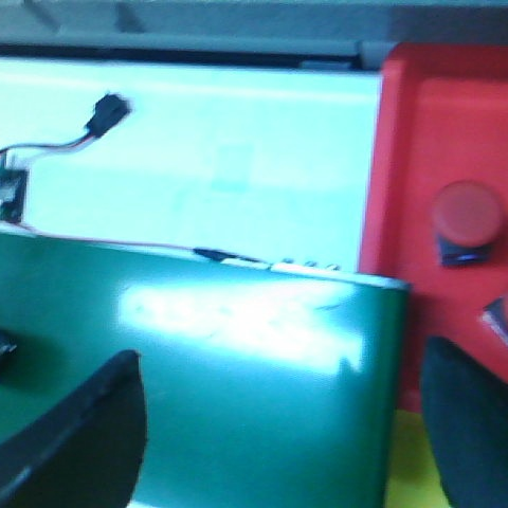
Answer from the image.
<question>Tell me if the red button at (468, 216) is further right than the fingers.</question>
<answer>Yes.</answer>
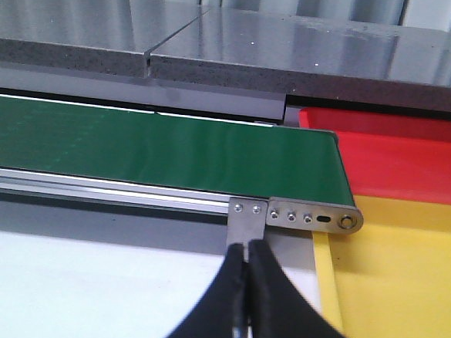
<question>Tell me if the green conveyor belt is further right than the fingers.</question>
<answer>No.</answer>
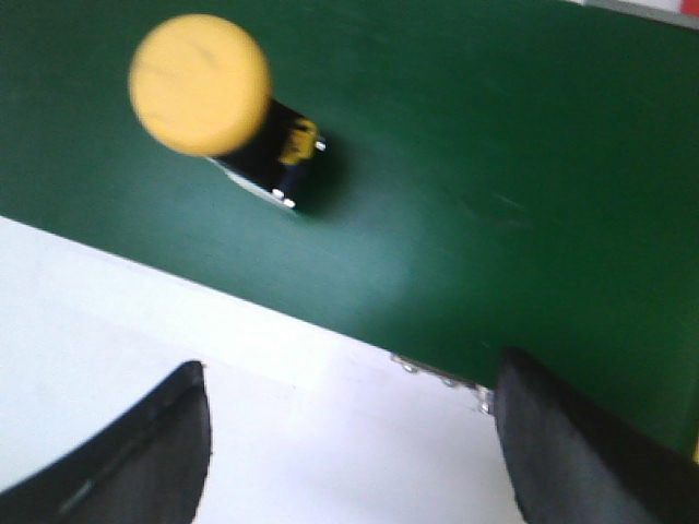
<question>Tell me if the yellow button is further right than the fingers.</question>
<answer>No.</answer>
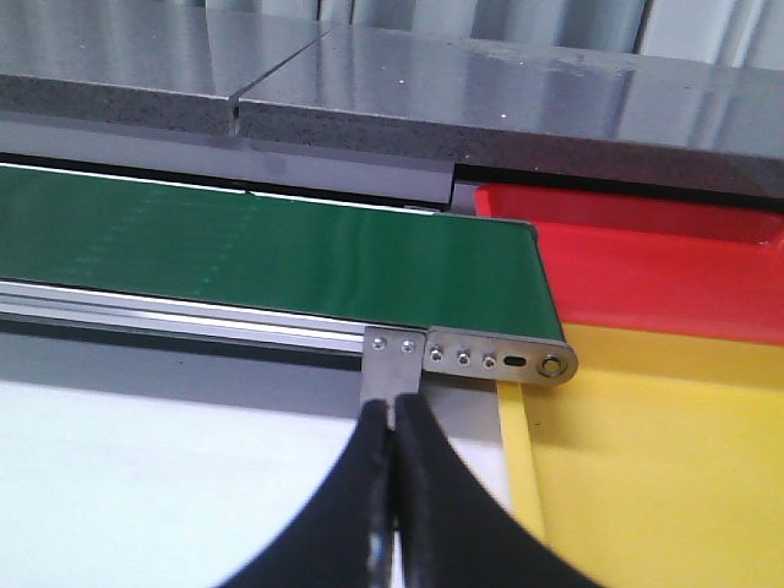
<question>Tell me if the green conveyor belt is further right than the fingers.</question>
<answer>No.</answer>
